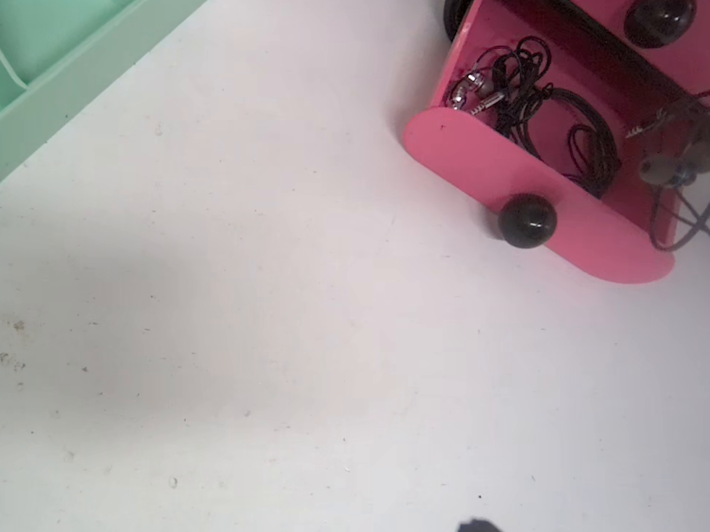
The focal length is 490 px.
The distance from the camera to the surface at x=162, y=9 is 0.26 metres.
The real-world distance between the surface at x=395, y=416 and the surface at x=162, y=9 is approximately 0.24 metres.
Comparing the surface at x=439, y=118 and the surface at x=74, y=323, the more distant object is the surface at x=439, y=118.
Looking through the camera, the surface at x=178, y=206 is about 0.25 metres away.
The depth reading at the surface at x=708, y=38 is 0.33 metres.
